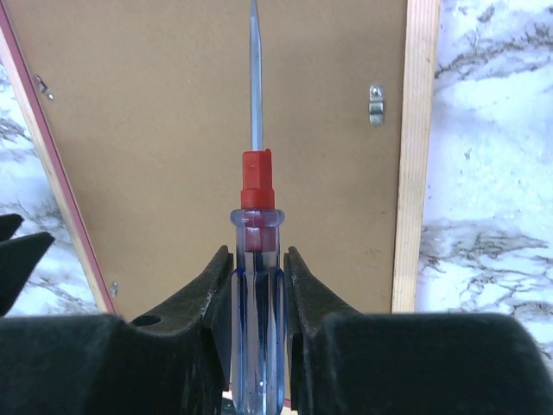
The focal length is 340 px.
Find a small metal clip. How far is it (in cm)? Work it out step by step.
Location: (375, 91)
Opposite edges: (375, 124), (376, 85)
Apparent size = √((376 - 375)² + (124 - 85)²) = 39 px
Real size ≈ 2.3 cm
Distance = focal length · real size / apparent size = 340 · 2.3 / 39 = 20.1 cm
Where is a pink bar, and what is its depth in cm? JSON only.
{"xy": [62, 181], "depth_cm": 32.4}
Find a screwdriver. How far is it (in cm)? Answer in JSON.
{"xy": [257, 278], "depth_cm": 12.8}
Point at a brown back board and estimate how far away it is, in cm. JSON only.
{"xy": [147, 78], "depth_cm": 25.1}
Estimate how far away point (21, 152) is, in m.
0.353
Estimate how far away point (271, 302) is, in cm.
12.8
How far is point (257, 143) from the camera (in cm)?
15.1
